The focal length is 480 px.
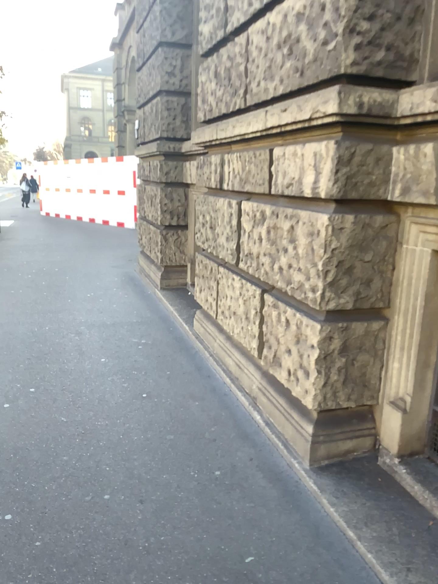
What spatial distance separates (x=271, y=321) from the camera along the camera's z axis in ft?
9.07

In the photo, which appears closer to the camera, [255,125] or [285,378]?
[285,378]

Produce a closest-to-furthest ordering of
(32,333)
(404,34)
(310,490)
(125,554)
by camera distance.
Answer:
1. (125,554)
2. (404,34)
3. (310,490)
4. (32,333)

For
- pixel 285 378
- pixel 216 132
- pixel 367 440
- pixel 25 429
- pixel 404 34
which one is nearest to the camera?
pixel 404 34

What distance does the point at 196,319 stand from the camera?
4418 mm

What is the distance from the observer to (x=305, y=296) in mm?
2369

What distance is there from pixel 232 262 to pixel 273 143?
957 mm

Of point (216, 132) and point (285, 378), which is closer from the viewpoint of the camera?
point (285, 378)

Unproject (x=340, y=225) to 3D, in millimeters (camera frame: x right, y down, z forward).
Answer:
(546, -268, 2162)

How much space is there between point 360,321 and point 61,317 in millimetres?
3540

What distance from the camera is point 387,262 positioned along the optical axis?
7.42ft

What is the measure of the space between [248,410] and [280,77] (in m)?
1.94

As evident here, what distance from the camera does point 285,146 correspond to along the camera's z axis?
2.58 meters

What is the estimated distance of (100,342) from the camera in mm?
4270

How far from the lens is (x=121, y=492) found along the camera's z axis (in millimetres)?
2262

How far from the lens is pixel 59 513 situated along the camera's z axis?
6.97 feet

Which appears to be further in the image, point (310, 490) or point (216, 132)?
point (216, 132)

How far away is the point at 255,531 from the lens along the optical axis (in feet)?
6.63

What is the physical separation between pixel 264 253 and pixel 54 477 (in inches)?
64.3

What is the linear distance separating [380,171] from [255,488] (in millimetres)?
1574

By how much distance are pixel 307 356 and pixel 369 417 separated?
51 cm

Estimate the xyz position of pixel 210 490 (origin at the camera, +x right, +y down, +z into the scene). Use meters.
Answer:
(-0.04, 0.97, 2.28)

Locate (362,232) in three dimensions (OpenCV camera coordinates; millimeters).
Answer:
(659, -241, 2197)
